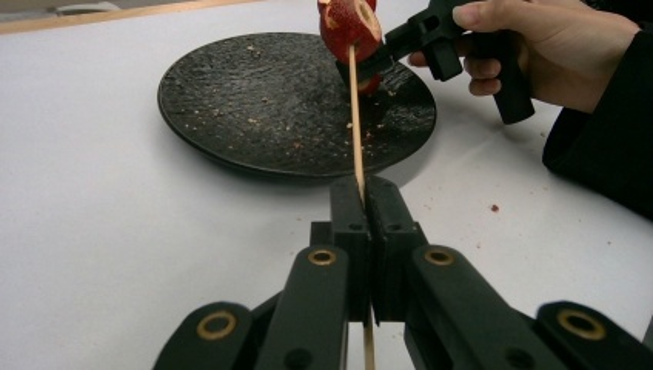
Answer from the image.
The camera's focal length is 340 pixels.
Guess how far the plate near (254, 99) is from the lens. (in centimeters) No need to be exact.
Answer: 26 cm.
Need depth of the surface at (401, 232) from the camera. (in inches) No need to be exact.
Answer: It's roughly 3 in from the lens.
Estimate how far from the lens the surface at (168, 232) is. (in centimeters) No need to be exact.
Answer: It's 18 cm away.
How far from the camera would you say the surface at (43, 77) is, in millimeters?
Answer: About 272 mm from the camera.
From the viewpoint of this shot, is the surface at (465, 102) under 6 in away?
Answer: no
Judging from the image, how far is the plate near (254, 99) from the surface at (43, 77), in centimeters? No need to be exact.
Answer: Approximately 18 cm.
